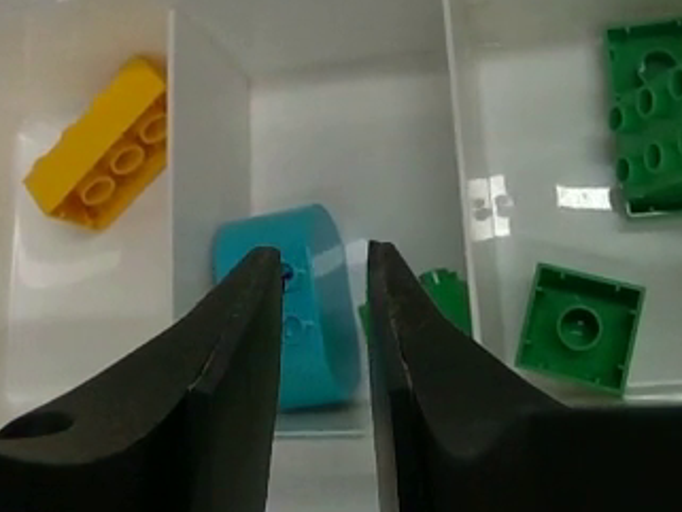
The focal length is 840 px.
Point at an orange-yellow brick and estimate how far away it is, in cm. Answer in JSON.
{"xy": [103, 141], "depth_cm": 29.8}
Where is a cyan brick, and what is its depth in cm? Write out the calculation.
Position in the image: (307, 321)
Opposite edges: (268, 215), (310, 410)
Size in pixels = sqrt((310 - 268)^2 + (410 - 215)^2) = 199 px
Actual size: about 6.2 cm
Distance = focal length * actual size / size in pixels = 840 * 6.2 / 199 = 26.2 cm
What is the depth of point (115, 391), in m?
0.084
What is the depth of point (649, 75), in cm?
27.1
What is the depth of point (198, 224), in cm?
25.9
